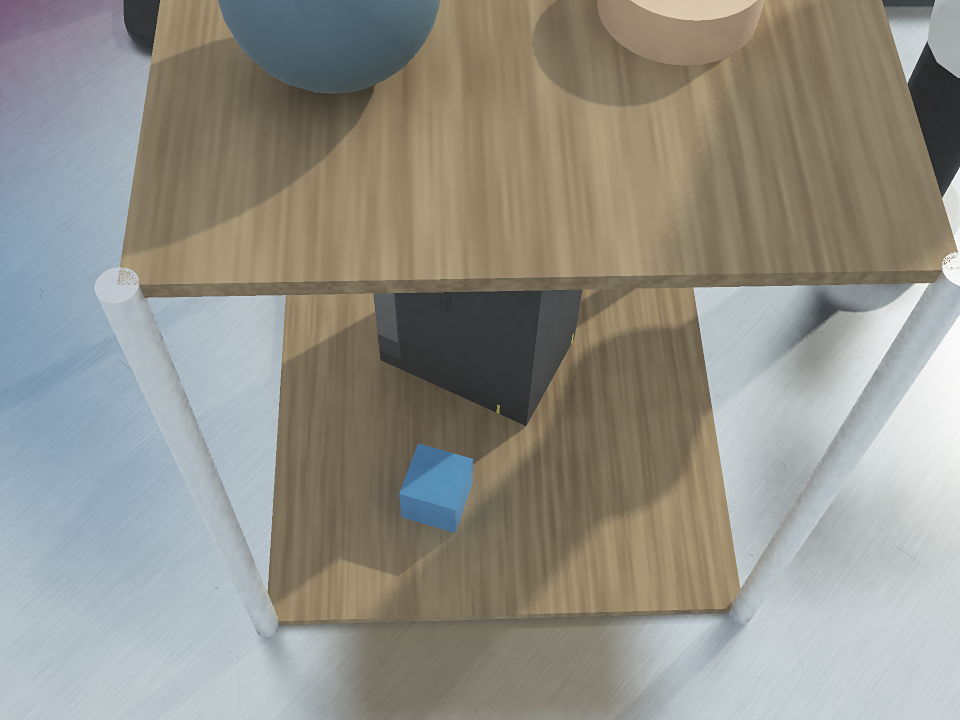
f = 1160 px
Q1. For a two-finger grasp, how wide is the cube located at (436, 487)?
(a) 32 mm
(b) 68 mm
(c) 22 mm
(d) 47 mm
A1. a

